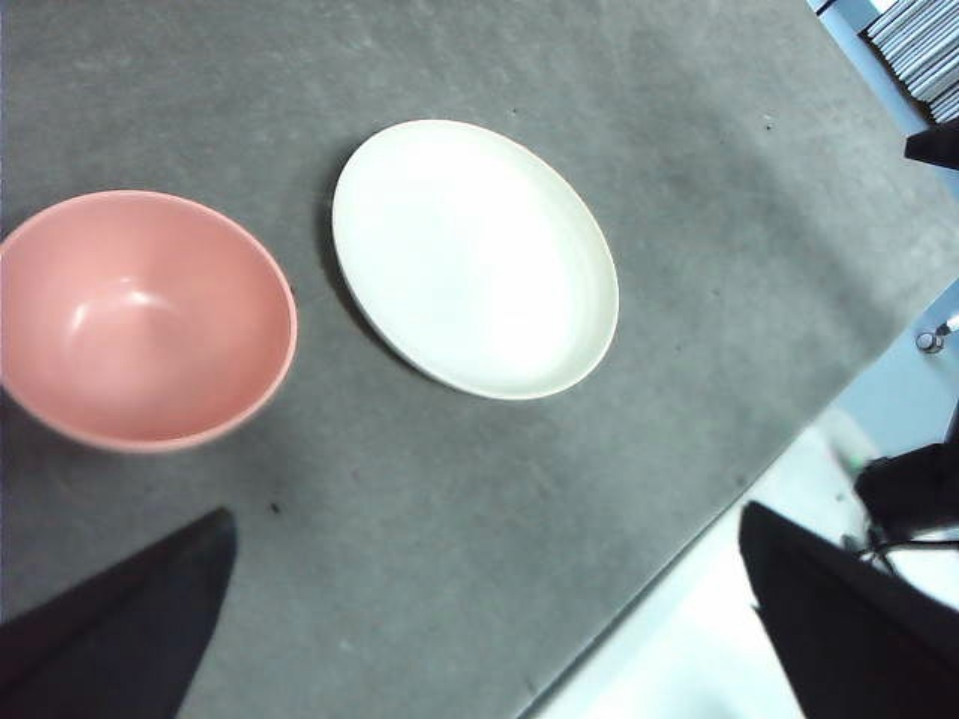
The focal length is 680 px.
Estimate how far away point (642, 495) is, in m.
0.441
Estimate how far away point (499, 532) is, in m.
0.383
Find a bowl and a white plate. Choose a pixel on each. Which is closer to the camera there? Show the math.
Bowl: pixel (147, 313), depth: about 34.0 cm
White plate: pixel (477, 262), depth: about 45.2 cm
Depths: 34.0 < 45.2
Closer: bowl
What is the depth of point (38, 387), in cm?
28.3
